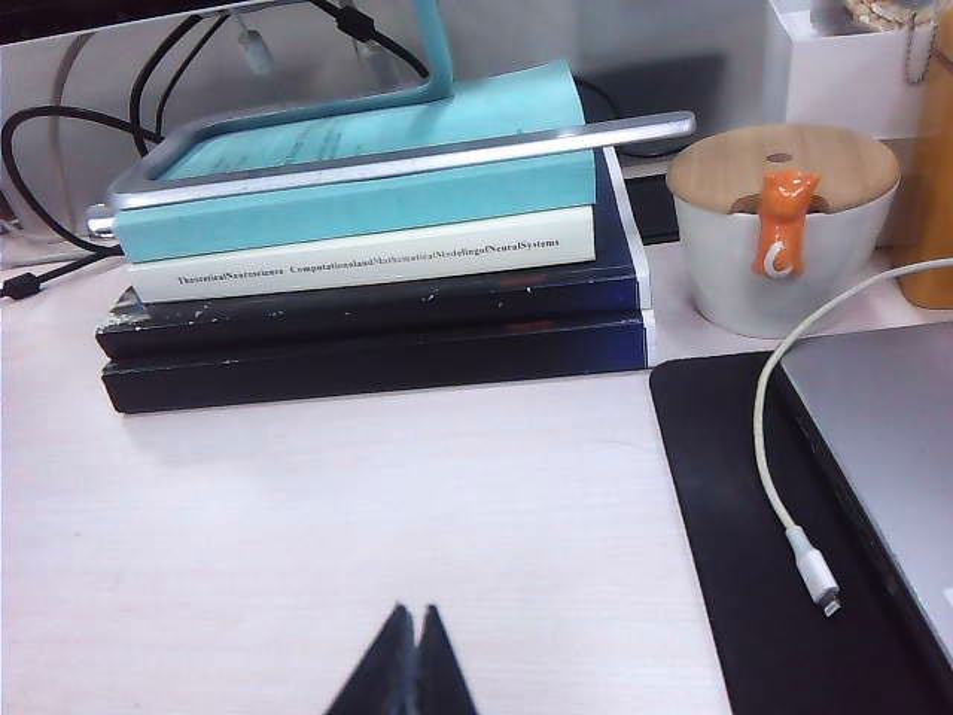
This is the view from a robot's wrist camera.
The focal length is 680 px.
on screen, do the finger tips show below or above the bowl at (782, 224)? Below.
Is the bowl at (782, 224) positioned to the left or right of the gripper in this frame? Right.
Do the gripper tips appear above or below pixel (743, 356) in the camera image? Below.
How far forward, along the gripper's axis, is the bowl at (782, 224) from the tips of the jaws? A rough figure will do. 22 cm.
